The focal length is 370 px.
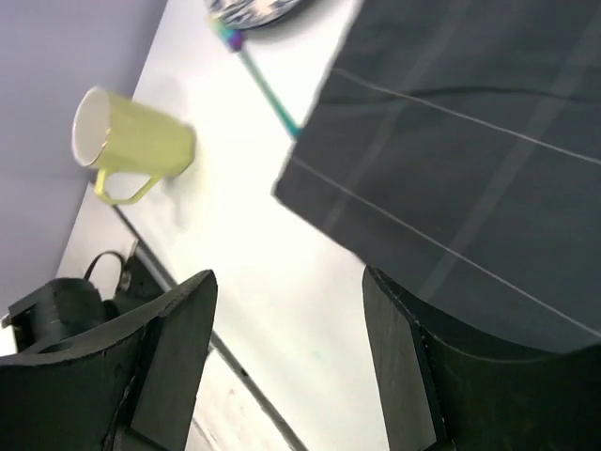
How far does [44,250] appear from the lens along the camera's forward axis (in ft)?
2.033

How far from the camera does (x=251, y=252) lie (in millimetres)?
381

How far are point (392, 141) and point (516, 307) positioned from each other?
14.8 cm

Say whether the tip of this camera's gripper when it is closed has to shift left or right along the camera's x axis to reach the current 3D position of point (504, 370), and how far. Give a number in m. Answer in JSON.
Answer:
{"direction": "right", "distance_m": 0.031}

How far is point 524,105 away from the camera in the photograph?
0.239 meters

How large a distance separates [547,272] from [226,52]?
388 mm

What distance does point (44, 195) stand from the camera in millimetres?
574

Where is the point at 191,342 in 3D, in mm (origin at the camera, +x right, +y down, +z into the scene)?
(-34, 35, 115)

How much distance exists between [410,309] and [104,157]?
0.360 metres

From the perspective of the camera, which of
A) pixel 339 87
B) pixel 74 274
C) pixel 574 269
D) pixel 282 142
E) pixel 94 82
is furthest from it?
pixel 74 274

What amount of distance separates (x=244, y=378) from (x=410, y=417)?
320 mm

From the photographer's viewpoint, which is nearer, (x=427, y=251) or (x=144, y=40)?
(x=427, y=251)

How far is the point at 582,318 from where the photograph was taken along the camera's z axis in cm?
21.5

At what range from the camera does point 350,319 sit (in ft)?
1.013

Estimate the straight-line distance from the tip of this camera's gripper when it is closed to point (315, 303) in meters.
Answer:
0.189

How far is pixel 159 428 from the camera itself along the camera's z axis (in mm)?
91

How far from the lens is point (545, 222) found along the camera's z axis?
230mm

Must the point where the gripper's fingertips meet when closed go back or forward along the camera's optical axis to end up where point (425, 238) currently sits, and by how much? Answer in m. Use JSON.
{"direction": "forward", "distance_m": 0.125}

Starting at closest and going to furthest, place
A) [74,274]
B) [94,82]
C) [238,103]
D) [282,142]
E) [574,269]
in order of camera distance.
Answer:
[574,269], [282,142], [238,103], [94,82], [74,274]

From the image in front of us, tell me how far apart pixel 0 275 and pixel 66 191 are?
175mm

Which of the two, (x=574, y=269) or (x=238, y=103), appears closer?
(x=574, y=269)

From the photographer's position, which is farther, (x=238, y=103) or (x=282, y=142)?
(x=238, y=103)

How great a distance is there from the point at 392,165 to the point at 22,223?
0.583 meters

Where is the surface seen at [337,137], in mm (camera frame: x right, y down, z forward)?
(31, -79, 324)

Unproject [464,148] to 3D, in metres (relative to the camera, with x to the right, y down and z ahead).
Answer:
(0.114, -0.056, 0.261)

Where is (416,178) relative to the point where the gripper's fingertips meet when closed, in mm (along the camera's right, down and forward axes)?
(92, -56, 132)

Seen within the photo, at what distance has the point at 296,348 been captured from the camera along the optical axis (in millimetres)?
340
